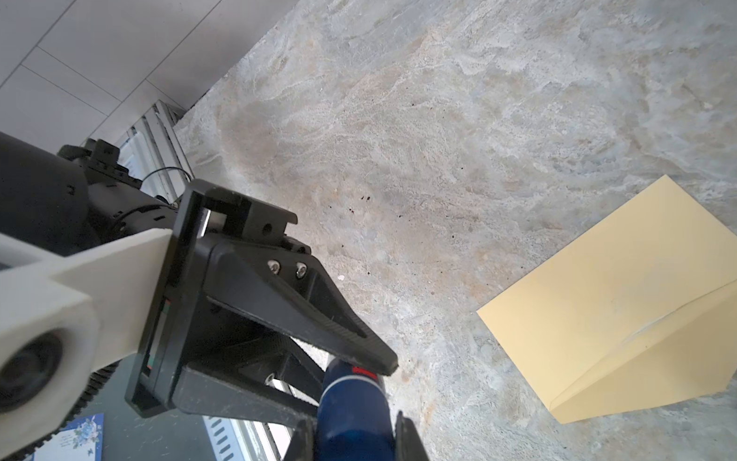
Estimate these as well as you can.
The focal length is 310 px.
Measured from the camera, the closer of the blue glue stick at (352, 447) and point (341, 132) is the blue glue stick at (352, 447).
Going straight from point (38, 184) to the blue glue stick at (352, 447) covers 6.7 in.
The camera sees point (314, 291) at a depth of 6.3 in.
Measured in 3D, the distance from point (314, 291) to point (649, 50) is 17.3 in.
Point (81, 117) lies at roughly 22.1 in from the camera.
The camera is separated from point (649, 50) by 14.4 in.
